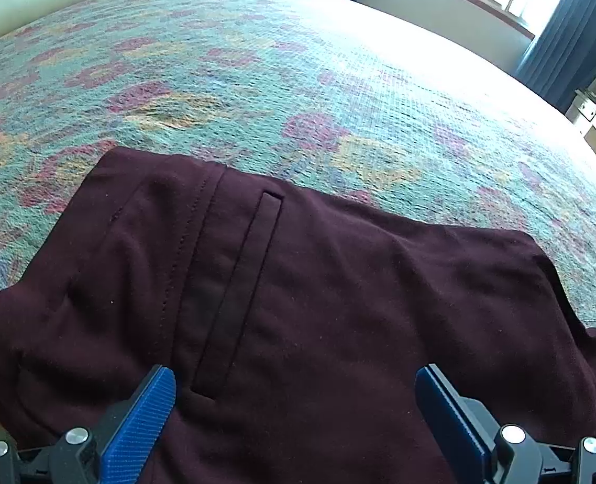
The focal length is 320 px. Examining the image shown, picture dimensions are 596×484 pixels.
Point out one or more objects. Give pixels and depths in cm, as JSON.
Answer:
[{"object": "folded maroon pants", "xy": [290, 325], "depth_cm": 12.7}, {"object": "floral bedspread", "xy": [238, 85], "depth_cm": 27.7}]

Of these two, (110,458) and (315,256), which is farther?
(315,256)

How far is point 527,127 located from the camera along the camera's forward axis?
0.51 m

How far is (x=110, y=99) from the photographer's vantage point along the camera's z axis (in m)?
0.23

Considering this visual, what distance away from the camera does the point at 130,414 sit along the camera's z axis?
7.1 cm

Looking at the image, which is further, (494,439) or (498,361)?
(498,361)

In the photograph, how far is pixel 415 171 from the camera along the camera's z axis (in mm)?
235

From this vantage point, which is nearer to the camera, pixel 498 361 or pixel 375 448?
pixel 375 448

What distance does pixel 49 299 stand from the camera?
10.0 cm

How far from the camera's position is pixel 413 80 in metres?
0.42

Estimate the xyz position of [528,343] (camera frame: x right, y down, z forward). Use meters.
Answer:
(0.128, 0.051, 0.136)

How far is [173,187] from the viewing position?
0.14 meters

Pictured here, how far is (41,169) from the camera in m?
0.16

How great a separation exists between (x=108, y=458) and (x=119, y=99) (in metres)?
0.28

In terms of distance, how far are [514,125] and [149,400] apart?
25.66 inches

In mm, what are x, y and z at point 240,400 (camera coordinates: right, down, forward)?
(-21, 58, 106)

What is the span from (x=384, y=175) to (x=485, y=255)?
9.0 cm

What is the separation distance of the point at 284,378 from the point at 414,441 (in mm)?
61
